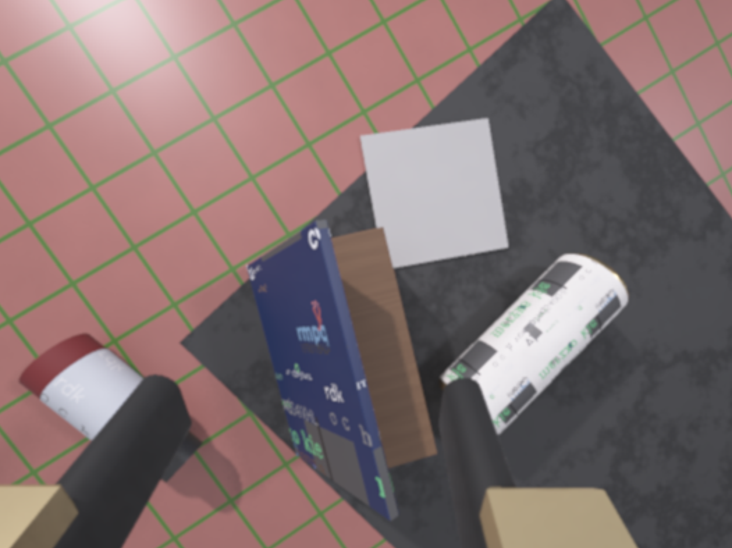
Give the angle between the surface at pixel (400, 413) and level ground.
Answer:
approx. 0°
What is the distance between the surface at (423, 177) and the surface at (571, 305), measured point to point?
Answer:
approx. 13.4 centimetres
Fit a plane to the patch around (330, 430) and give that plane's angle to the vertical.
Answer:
approx. 29°
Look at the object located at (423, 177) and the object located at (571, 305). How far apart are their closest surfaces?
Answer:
approx. 3.3 centimetres
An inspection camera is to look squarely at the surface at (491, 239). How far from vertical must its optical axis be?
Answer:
approx. 0°
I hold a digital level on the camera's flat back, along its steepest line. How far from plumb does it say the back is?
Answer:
approx. 85°
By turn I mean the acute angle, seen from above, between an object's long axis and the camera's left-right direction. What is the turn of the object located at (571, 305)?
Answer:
approx. 44°
